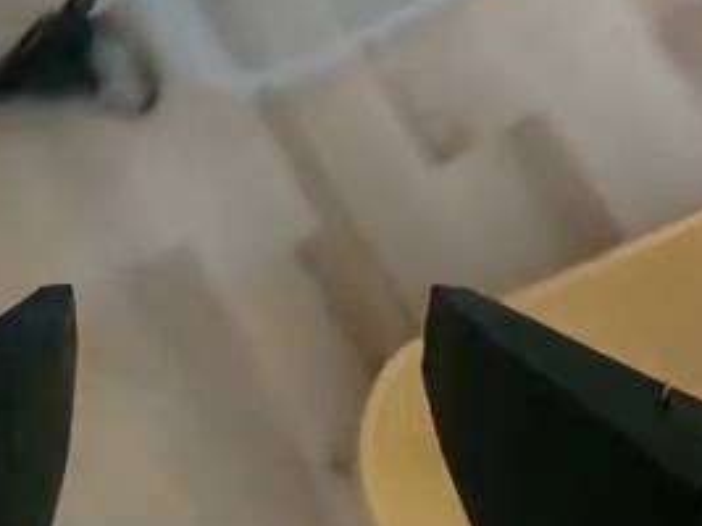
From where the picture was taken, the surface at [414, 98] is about 30 centimeters away.
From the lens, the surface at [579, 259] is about 31 centimeters away.
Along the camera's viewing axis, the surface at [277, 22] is 30 centimeters out.
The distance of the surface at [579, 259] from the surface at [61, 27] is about 19 centimeters.
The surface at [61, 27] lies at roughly 27 centimeters from the camera.
